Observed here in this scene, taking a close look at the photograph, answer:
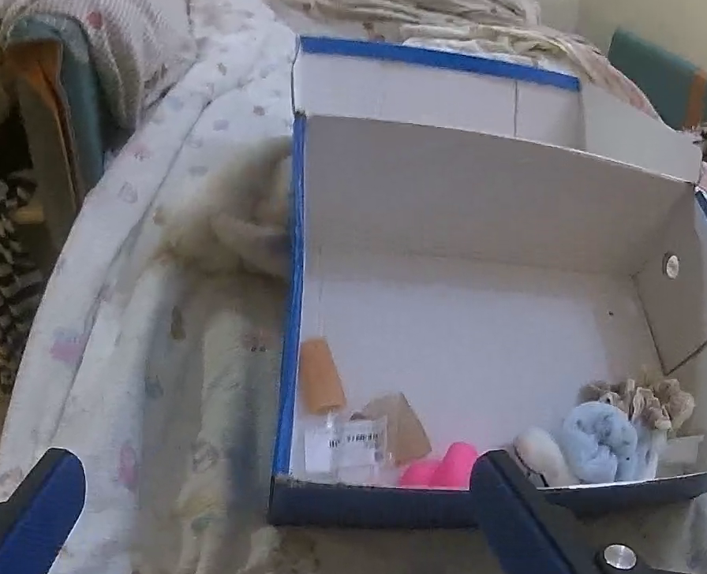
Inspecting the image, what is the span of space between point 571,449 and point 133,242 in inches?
14.75

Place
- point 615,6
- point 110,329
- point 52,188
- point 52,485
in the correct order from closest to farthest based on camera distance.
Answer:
1. point 52,485
2. point 110,329
3. point 52,188
4. point 615,6

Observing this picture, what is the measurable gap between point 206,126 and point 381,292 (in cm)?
36.8

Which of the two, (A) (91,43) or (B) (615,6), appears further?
(B) (615,6)

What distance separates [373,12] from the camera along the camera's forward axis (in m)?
1.22

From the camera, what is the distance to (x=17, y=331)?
0.65 metres

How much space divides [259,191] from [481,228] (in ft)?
0.60

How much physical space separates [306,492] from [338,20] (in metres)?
1.35

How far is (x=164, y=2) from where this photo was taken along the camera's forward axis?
0.71 metres

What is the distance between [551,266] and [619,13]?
157.9cm

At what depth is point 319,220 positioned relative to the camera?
36.5 cm

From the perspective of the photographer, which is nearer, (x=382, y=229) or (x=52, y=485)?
(x=52, y=485)

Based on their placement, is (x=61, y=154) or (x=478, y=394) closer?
(x=478, y=394)

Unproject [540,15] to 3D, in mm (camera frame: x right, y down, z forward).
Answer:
(759, -1043, 1579)

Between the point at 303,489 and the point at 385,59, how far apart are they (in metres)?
0.46

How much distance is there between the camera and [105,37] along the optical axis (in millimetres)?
443

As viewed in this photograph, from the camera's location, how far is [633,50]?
1263 mm

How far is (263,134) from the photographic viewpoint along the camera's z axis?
594mm

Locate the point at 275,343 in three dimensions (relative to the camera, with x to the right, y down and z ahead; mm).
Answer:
(-56, 41, 348)

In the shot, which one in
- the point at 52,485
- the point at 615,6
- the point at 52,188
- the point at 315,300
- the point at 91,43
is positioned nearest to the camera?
the point at 52,485

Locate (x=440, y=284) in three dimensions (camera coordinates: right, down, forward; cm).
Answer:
(6.9, -0.3, 38.2)

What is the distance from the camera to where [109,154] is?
0.52m

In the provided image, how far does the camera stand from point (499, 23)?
1223mm
